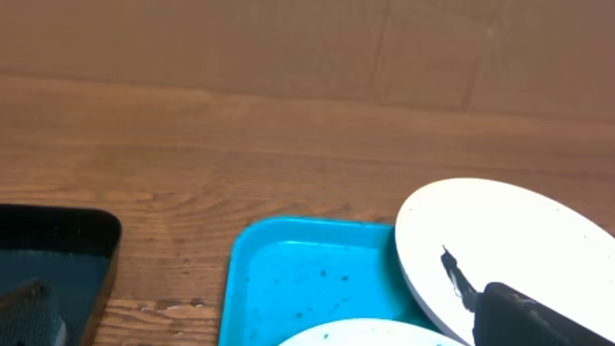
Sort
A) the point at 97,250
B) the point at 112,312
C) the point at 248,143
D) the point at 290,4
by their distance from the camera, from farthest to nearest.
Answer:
the point at 290,4 > the point at 248,143 > the point at 97,250 > the point at 112,312

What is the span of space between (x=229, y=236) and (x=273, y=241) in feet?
0.12

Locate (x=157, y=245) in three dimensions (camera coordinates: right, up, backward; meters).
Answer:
(-0.118, -0.057, -0.335)

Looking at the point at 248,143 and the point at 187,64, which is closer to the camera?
the point at 248,143

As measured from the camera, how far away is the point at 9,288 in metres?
0.27

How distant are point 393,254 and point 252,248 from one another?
115mm

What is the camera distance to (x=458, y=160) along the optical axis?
0.52 m

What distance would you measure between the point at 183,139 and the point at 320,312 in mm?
266

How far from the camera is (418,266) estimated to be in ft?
1.07

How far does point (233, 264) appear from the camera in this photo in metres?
0.31

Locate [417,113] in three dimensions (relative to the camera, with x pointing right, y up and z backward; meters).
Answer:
(0.153, 0.084, -0.622)

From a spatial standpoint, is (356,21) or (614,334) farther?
(356,21)

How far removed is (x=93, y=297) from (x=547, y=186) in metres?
0.47

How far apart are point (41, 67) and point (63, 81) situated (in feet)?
0.14

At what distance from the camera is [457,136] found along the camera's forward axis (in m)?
0.58

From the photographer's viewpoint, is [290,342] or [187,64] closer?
[290,342]

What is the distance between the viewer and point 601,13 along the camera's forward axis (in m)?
0.60

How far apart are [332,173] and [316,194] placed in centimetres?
4.6

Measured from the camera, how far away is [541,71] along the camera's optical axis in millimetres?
637

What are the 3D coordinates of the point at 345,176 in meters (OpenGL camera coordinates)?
(0.039, -0.003, -0.461)

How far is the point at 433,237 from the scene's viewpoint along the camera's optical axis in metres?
0.36

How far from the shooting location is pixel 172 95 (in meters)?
0.57

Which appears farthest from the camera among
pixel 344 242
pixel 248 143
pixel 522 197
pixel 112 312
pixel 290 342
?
pixel 248 143
